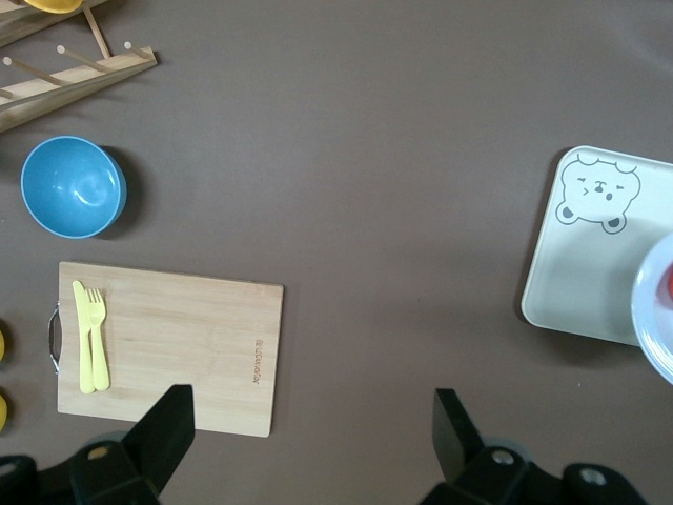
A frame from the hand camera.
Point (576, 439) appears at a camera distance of 25.0 in.
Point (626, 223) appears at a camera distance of 23.2 in.
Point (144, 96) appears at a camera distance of 22.6 in.
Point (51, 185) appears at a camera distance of 22.0 in.
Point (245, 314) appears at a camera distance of 23.6 in.
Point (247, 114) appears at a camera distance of 22.7 in.
